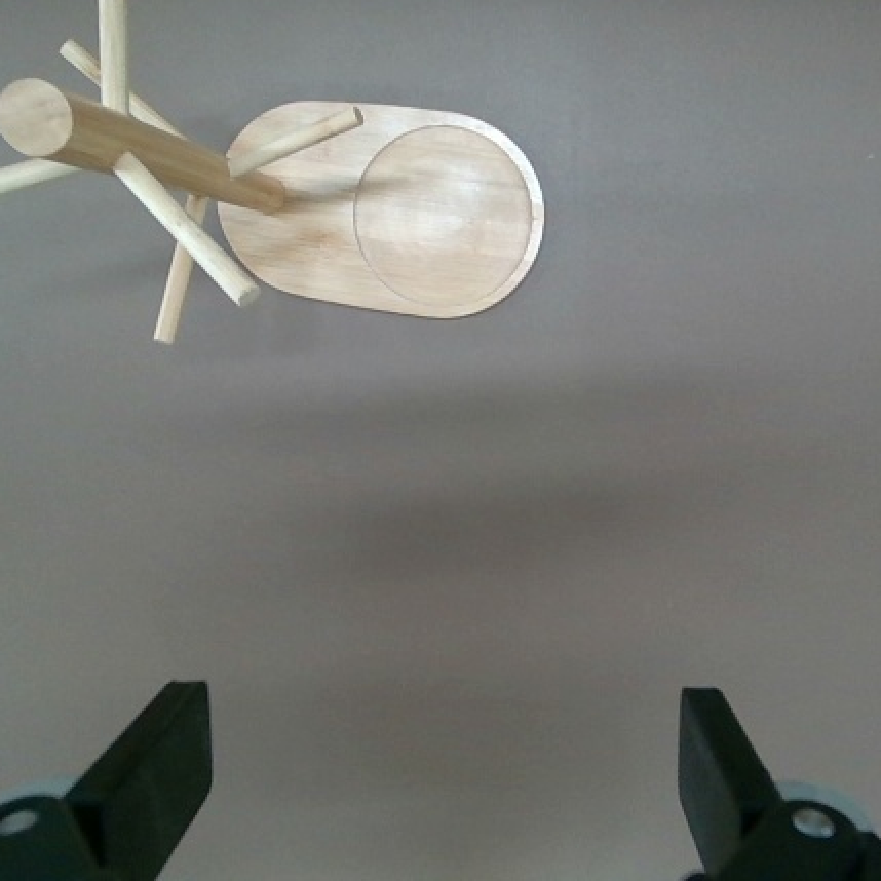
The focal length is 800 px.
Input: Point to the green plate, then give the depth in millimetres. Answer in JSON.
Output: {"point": null, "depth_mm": null}
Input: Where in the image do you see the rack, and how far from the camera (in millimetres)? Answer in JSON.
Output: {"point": [432, 212], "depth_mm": 537}
